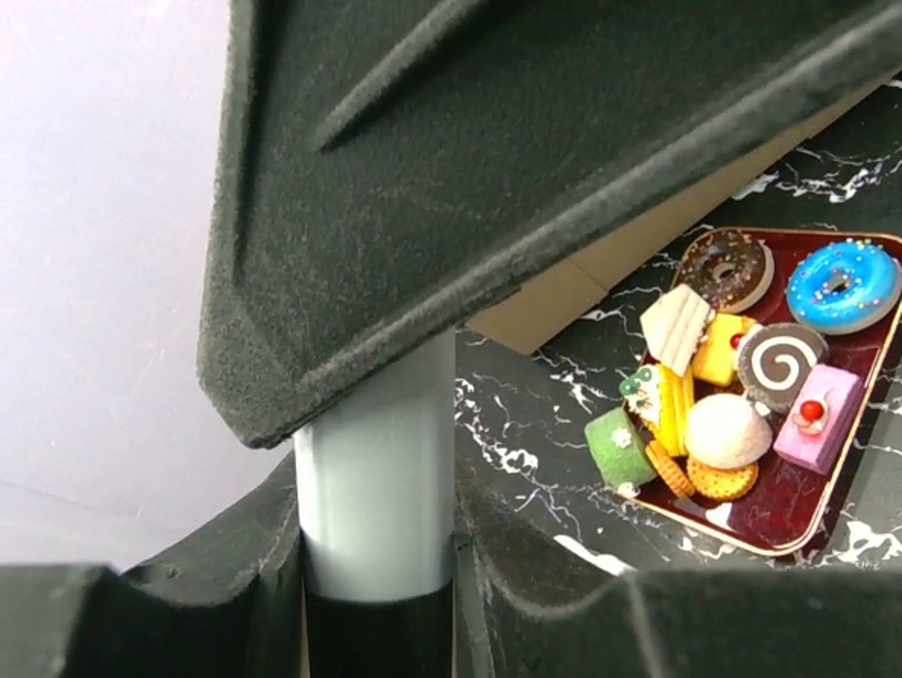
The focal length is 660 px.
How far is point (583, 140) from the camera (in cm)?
6.1
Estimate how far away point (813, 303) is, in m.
0.462
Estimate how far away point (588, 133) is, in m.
0.060
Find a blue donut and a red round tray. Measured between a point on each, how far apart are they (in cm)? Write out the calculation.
Blue donut: at (845, 288), depth ≈ 45.3 cm
Red round tray: at (767, 523), depth ≈ 45.8 cm
Offset across the image ≈ 17.3 cm
Depth offset = 45.8 - 45.3 = 0.5 cm
Distance = √(offset across the image² + depth offset²) = √(17.3² + 0.5²) = 17.3 cm
